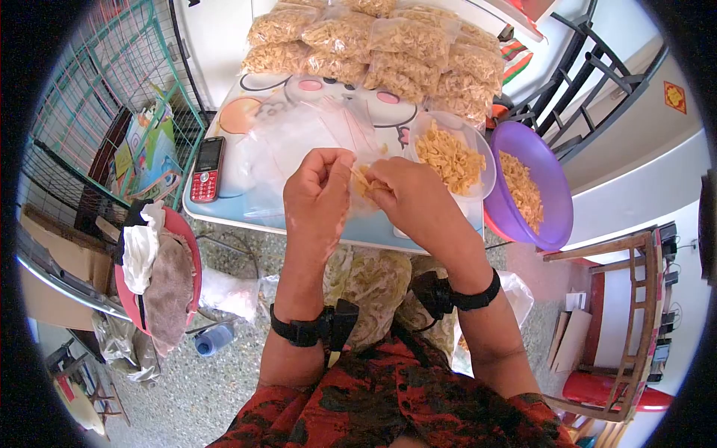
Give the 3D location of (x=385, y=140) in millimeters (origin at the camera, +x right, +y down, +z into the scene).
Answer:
(34, -161, 424)

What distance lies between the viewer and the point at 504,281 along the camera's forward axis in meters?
0.57

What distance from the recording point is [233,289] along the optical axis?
661 millimetres

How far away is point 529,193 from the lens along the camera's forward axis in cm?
54.1

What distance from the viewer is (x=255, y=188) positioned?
344mm

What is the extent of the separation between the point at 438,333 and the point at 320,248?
33.3 cm

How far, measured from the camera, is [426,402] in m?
0.20

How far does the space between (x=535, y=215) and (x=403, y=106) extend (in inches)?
19.85

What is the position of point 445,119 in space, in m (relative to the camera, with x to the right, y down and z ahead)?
(0.178, -0.242, 0.471)

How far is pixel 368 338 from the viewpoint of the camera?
350mm

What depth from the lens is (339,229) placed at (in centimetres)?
22.1

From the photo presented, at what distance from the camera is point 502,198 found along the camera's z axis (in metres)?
0.44

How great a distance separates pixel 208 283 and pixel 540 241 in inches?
38.55

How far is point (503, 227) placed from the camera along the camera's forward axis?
1.645ft

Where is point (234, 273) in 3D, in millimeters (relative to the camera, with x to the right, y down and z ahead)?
(-512, 190, 769)
